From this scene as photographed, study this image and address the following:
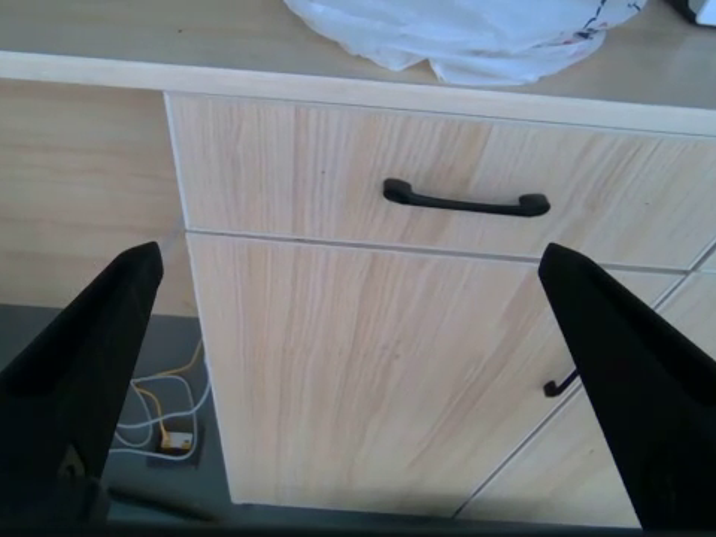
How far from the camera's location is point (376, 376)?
0.600 m

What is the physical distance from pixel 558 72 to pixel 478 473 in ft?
2.233

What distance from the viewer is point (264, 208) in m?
0.395

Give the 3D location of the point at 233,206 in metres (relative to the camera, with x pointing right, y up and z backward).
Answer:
(-0.099, 0.049, -0.392)

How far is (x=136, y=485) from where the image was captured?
103.5 cm

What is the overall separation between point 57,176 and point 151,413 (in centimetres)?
55.8

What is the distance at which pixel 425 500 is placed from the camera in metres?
0.947

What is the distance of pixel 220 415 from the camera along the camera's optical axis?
0.677 m

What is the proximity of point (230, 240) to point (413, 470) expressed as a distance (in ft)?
1.906

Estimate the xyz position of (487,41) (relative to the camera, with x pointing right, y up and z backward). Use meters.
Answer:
(0.078, 0.139, -0.314)

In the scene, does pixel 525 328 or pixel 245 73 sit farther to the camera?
pixel 525 328

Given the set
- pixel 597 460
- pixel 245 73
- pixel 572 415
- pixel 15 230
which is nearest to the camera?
pixel 245 73

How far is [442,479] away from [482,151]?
2.189 feet

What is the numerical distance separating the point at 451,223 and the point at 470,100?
10.8 cm

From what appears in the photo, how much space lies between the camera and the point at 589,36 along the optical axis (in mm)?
359

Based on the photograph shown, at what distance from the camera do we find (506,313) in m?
0.512

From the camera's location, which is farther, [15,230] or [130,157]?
[15,230]

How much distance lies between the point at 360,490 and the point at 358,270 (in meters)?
0.601

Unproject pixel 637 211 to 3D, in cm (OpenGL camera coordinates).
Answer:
(22.0, 4.5, -41.4)

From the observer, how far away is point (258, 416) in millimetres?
682

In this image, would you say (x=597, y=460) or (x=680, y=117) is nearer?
(x=680, y=117)

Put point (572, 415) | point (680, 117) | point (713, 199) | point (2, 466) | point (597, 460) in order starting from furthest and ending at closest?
1. point (597, 460)
2. point (572, 415)
3. point (713, 199)
4. point (680, 117)
5. point (2, 466)

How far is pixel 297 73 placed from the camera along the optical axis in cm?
31.7
